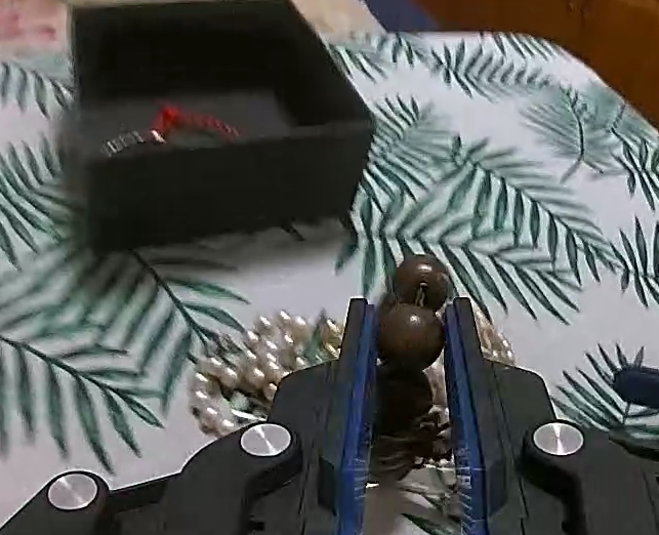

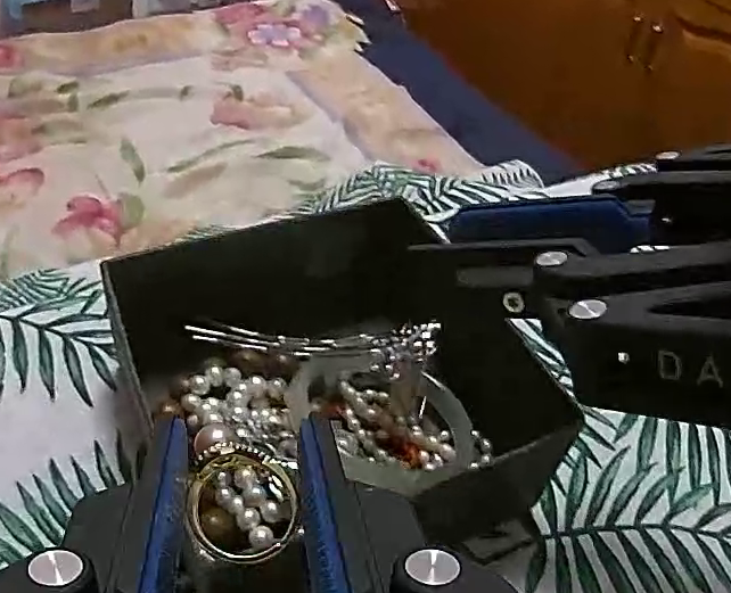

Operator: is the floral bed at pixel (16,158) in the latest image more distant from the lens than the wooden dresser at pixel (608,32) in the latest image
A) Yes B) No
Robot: B) No
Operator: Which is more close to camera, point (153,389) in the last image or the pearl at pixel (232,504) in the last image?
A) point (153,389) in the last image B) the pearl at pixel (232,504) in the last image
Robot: B) the pearl at pixel (232,504) in the last image
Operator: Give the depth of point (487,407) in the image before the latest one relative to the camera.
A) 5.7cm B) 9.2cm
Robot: B) 9.2cm
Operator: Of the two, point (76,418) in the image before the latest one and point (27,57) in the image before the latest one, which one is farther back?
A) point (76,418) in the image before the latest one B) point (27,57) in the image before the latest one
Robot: B) point (27,57) in the image before the latest one
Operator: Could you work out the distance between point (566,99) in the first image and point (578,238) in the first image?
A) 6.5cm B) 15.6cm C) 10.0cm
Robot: B) 15.6cm
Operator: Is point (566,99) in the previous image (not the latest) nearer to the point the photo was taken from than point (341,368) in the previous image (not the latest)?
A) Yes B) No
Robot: B) No
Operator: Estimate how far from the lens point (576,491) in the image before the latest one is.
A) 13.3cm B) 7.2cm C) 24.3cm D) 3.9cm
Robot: B) 7.2cm
